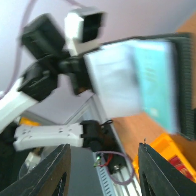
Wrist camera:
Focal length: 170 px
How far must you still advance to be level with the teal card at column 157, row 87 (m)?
0.088 metres more.
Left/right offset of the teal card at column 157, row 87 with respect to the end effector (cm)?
Probably 5.5 centimetres right.
